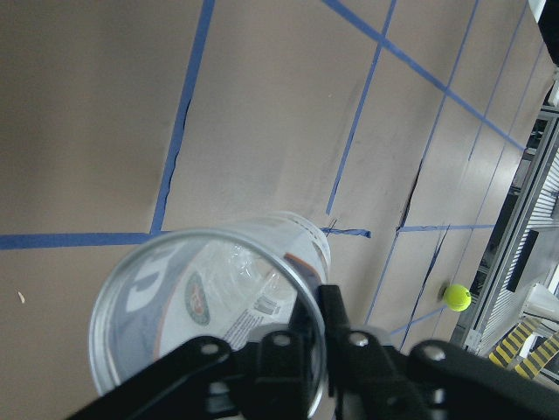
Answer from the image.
<question>What is the distance between the camera and pixel (384,213) (mm)? Roughly is fine. Say it as you would aloud.</question>
<answer>Six hundred forty-five millimetres.</answer>
<question>Quick one: pixel (77,248) nearer the lens than pixel (16,40)?</question>
<answer>No.</answer>
<question>Depth to pixel (373,241), please. [mm] Roughly is fine. Say it as you would aloud.</question>
<answer>Six hundred forty-nine millimetres.</answer>
<question>Estimate how far pixel (137,336) lies from pixel (16,40) in the physical scene. [mm] Roughly is fine. Say it as you would aloud.</question>
<answer>One hundred seventy-five millimetres.</answer>
<question>For my depth test, please say which of pixel (157,367) and pixel (137,336) is the farther object.</question>
<answer>Pixel (137,336).</answer>
<question>I need the actual distance from pixel (77,248) to pixel (211,379), not the on-screen one. [mm] Roughly is fine. Say it as you would aloud.</question>
<answer>Two hundred twenty-nine millimetres.</answer>
<question>Pixel (384,213) from pixel (373,241), distance (mm)? Roughly is fine. Say it as you would aloud.</question>
<answer>Forty-eight millimetres.</answer>
